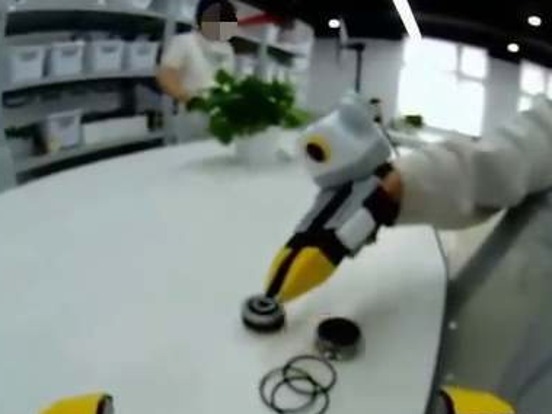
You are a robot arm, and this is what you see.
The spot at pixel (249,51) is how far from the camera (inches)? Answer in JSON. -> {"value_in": 141.1}
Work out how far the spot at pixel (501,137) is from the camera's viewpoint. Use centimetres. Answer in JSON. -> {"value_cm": 29.3}
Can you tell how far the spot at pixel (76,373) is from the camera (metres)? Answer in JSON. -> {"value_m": 0.193}
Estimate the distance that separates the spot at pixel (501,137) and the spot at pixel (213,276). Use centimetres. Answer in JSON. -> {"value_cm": 39.1}
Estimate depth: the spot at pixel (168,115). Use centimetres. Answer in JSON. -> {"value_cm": 250.2}
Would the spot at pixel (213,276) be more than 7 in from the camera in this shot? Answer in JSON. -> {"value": true}
